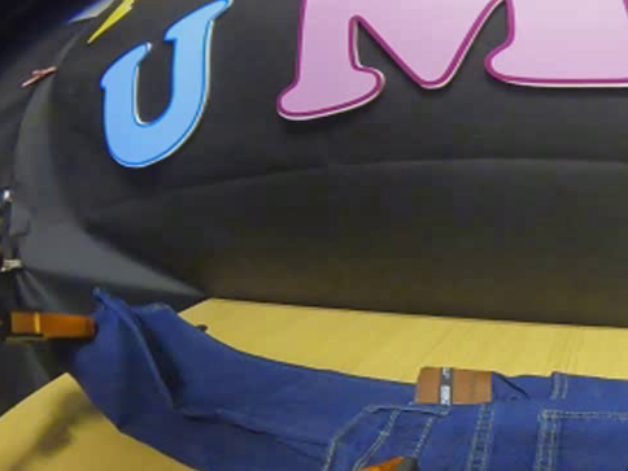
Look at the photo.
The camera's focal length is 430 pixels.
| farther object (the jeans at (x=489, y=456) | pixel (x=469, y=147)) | pixel (x=469, y=147) |
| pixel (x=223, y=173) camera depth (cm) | 59.8 |
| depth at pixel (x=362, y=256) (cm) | 52.0 |
